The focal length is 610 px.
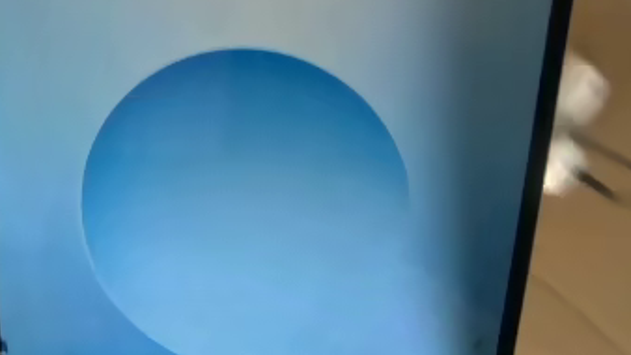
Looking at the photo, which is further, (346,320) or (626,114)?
(626,114)

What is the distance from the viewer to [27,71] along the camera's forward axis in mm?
74

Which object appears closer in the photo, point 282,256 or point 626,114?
point 282,256

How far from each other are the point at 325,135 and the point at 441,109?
0.015 m

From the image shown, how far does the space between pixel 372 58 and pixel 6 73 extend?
0.046 metres

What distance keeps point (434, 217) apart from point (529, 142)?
1.5 centimetres

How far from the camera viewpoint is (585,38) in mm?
526

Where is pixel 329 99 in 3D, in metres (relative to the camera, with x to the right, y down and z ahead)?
(0.002, -0.010, 0.077)

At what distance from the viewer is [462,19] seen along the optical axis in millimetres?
76

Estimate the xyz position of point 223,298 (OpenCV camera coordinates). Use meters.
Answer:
(-0.013, 0.017, 0.084)

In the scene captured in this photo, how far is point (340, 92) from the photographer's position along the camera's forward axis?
0.253ft

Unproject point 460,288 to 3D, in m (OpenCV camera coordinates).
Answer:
(0.019, 0.015, 0.084)

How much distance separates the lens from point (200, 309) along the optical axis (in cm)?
8.4

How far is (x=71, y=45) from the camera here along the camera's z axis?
74 millimetres

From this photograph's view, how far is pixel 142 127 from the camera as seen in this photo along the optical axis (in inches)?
3.04

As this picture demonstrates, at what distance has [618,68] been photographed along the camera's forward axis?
71.0 cm

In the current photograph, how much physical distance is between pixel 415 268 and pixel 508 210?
0.014 m

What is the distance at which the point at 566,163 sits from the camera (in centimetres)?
52.8

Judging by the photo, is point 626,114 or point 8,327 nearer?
point 8,327
